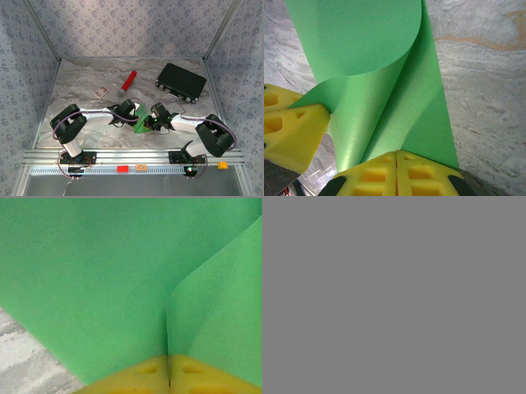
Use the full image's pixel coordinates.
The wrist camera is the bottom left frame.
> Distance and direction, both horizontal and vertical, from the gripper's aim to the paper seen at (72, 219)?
3.2cm to the left / 4.4cm up
